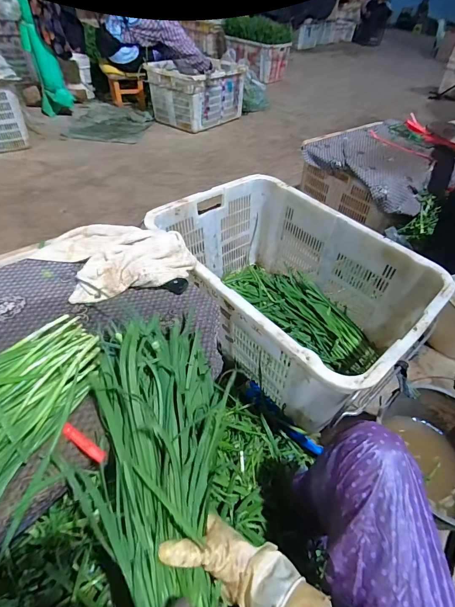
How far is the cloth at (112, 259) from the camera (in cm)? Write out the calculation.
Edges: (28, 257), (195, 263)
True size ≈ 34.6 cm
Size in the image = √((195 - 28)² + (263 - 257)²) = 167 px
Focal length ≈ 320 px
Depth = focal length × true size / size in the image = 320 × 34.6 / 167 = 66.3 cm
